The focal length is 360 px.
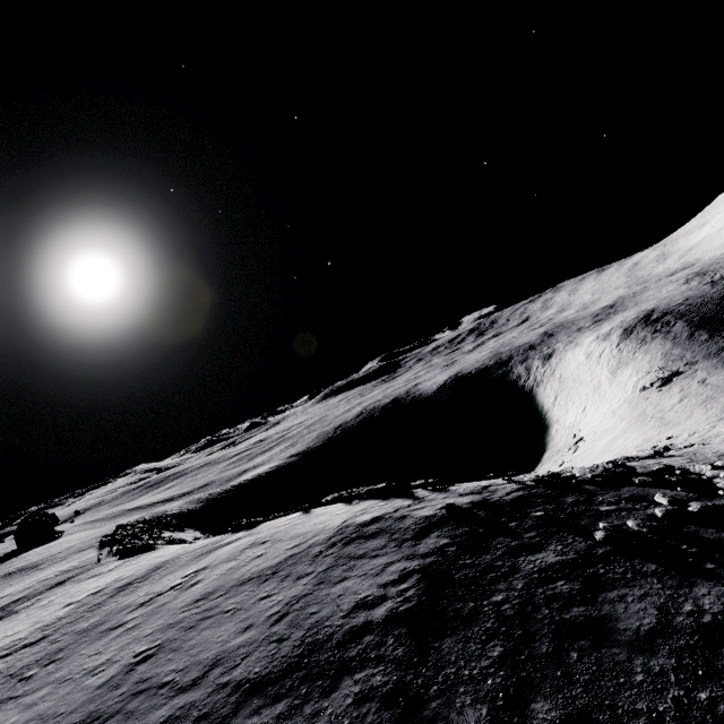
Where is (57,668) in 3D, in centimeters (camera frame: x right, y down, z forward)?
(-1159, 1164, 1377)

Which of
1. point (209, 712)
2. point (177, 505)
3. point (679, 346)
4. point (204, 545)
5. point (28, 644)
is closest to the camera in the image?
point (209, 712)

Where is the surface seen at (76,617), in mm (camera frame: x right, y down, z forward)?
(-14881, 13290, 18859)

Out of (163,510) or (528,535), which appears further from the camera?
(163,510)

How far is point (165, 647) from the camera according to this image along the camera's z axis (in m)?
12.1

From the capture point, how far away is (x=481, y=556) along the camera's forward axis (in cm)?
1216

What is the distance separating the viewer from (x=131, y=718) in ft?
31.2

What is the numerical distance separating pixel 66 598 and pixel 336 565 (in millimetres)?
22098

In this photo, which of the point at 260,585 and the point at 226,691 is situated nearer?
the point at 226,691

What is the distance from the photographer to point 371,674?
27.9ft

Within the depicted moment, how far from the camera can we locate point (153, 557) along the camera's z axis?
26234mm

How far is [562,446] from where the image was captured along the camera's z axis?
59.6 m

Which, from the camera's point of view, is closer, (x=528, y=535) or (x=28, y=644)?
(x=528, y=535)

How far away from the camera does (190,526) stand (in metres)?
56.9

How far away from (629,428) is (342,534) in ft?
151

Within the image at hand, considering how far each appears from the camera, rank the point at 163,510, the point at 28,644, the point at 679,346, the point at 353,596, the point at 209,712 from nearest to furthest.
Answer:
the point at 209,712 → the point at 353,596 → the point at 28,644 → the point at 679,346 → the point at 163,510

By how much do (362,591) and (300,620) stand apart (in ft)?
6.75

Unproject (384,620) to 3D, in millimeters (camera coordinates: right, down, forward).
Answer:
(614, 7191, 10070)

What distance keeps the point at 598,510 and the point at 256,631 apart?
12894 mm

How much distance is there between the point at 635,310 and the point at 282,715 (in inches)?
3780

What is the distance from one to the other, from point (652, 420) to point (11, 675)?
57030 millimetres

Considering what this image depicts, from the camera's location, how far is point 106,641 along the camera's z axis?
14211mm

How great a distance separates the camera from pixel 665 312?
203ft
